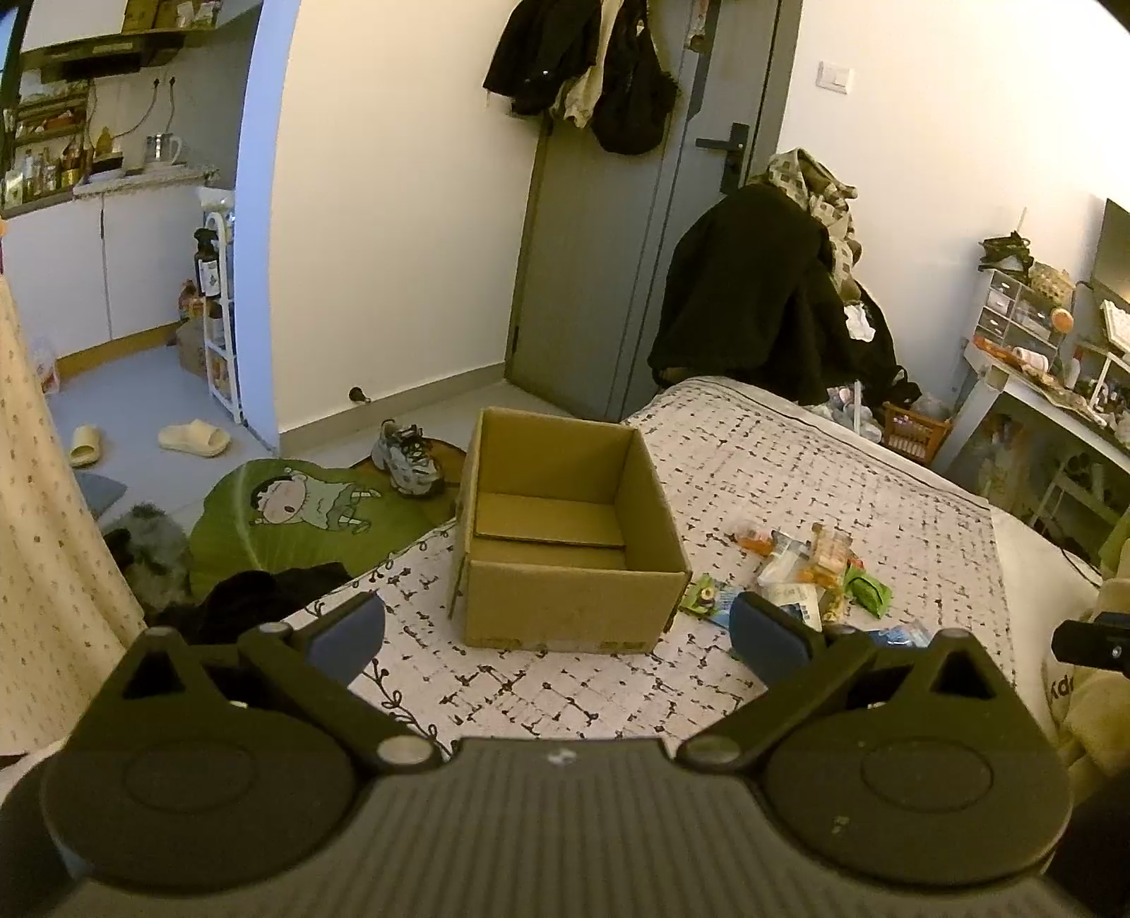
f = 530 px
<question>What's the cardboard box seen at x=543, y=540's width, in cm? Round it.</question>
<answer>15 cm</answer>
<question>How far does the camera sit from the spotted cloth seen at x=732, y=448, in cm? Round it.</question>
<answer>68 cm</answer>
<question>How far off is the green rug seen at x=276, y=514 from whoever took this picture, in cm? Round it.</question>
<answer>105 cm</answer>
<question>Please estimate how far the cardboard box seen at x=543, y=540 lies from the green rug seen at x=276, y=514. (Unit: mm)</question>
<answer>853 mm</answer>
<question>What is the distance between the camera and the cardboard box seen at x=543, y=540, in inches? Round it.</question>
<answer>18 in</answer>
